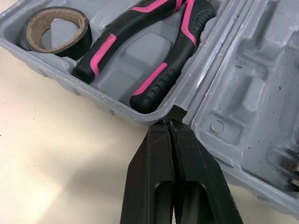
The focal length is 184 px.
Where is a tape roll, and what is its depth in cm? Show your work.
Position in the image: (74, 46)
Edges: (24, 23), (91, 37)
Span in the image = sqrt((91 - 24)**2 + (37 - 23)**2) = 68 px
Real span ~ 4.3 cm
Depth = focal length * real span / span in the image = 184 * 4.3 / 68 = 11.6 cm
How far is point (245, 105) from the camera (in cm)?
10.6
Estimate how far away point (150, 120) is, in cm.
9.0
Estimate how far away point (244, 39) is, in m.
0.120
